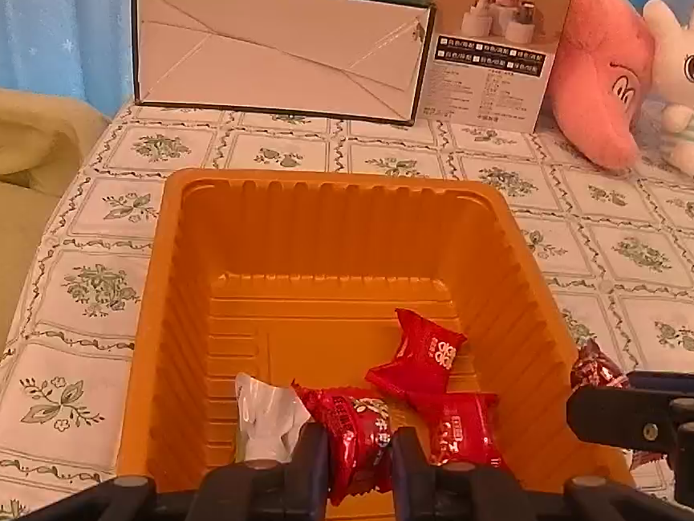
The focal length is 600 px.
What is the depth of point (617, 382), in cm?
19.3
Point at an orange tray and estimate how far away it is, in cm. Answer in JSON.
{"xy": [278, 280], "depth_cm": 39.3}
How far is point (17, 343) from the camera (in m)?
0.332
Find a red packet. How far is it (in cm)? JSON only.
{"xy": [460, 436], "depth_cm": 28.9}
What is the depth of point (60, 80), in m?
1.019
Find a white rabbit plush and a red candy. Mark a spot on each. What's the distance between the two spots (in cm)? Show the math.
White rabbit plush: pixel (692, 77), depth: about 53.7 cm
Red candy: pixel (425, 356), depth: about 33.2 cm
Offset in the image plane: about 41.0 cm
Depth offset = 53.7 - 33.2 = 20.5 cm
Total distance = sqrt(offset in the image plane^2 + depth offset^2) = sqrt(41.0^2 + 20.5^2) = 45.8 cm
